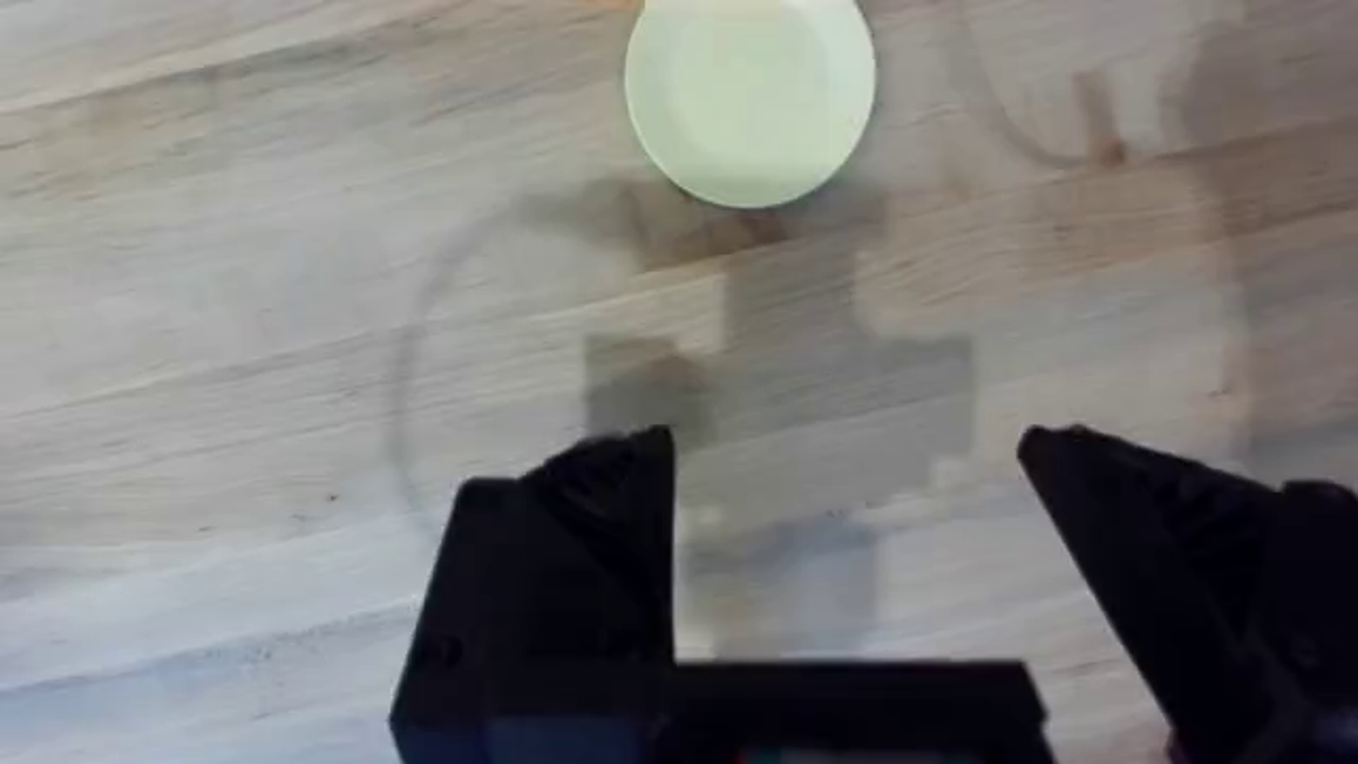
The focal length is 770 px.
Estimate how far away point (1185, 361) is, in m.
0.381
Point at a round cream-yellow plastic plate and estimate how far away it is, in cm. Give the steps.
Position in the image: (747, 96)
Edge pixels: (627, 105), (873, 105)
Apparent size = 873 − 627 = 246 px
Actual size ≈ 11.4 cm
Distance from the camera = focal length × actual size / apparent size = 770 × 11.4 / 246 = 35.7 cm
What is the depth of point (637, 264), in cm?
37.4
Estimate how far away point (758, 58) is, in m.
0.358
